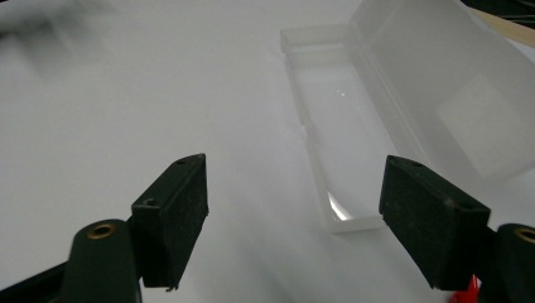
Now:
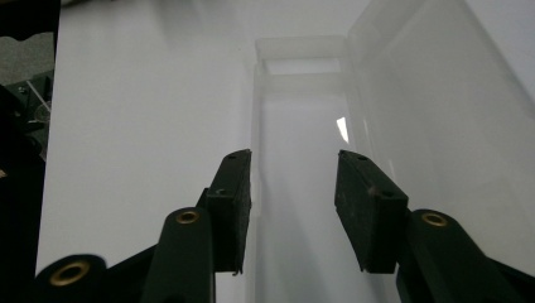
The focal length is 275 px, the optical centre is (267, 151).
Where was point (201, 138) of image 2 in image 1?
[85, 143]
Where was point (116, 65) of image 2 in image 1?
out of view
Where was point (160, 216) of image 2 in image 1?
[55, 210]
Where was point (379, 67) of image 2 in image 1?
[227, 60]
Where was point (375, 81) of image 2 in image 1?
[225, 70]
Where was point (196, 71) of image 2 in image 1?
[73, 94]
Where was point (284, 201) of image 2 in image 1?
[163, 168]
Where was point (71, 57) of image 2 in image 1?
out of view
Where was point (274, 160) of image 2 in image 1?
[151, 143]
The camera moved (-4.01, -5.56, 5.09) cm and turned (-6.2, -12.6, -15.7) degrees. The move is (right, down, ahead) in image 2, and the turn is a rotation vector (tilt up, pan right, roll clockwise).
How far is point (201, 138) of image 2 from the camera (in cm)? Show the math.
In image 1: (85, 143)
Lens distortion: small
Without the rotation = (85, 143) rotated by (6.2, 12.6, 15.7) degrees = (171, 79)
Disparity in y = 79 - 138 = -59 px
Pixels from centre = 79 - 151 = -72 px
Depth = (focal length * move down - pixels from centre * move ahead) / disparity = (275 * (-5.56) - (-72) * 5.09) / (-59) = (-1529 - (-366.48)) / (-59) = -1162.52 / (-59) = 19.7 cm
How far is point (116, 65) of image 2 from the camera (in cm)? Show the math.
In image 1: out of view, so can't triangulate
Depth ~ 24.3 cm
